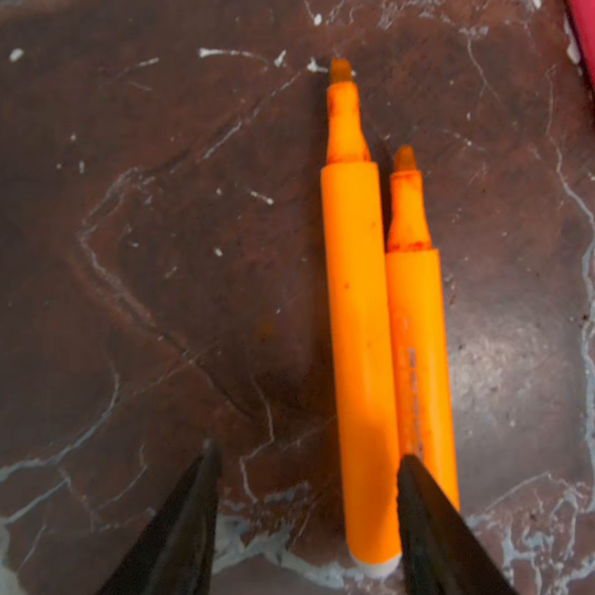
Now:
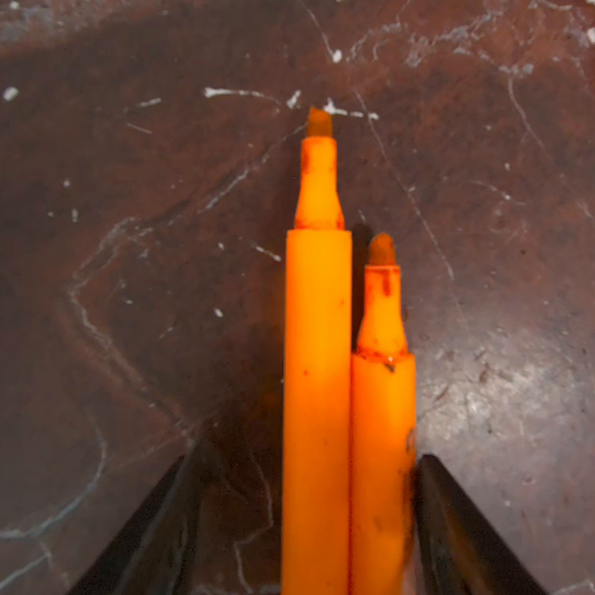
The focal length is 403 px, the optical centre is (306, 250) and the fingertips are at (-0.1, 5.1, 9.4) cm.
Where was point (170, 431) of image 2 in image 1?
[178, 361]
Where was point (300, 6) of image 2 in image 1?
out of view
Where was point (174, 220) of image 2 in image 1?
[175, 169]
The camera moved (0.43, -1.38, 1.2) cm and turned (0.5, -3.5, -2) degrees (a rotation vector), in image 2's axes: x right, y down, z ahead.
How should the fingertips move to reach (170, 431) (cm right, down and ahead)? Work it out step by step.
Match in image 1: (178, 361)
Lens distortion: small
Without the rotation = (178, 361) rotated by (-0.5, 3.5, 2) degrees = (201, 359)
Disparity in y = 359 − 431 = -72 px
Pixels from centre = 359 − 250 = 109 px
Depth = (focal length × move down − pixels from centre × move ahead) / disparity = (403 × (-1.38) − 109 × 1.2) / (-72) = (-556.14 − 130.8) / (-72) = -686.94 / (-72) = 9.5 cm
Right of the camera ≈ -3.2 cm
Down from the camera ≈ 4.0 cm
Offset = (right, down, depth) − fingertips = (-3.2, 4.0, 9.5) − (-0.1, 5.1, 9.4) = (-3.1, -1.1, 0.1) cm
If I closed now, would that point be between the fingertips? maybe
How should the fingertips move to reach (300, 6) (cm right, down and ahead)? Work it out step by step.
Match in image 1: out of view, so can't triangulate
Depth by eye ≈ 10.0 cm
Right of the camera ≈ -0.2 cm
Down from the camera ≈ -5.7 cm
Offset = (right, down, depth) − fingertips = (-0.2, -5.7, 10.0) − (-0.1, 5.1, 9.4) = (-0.1, -10.8, 0.6) cm
If I closed now, would that point be between the fingertips? no
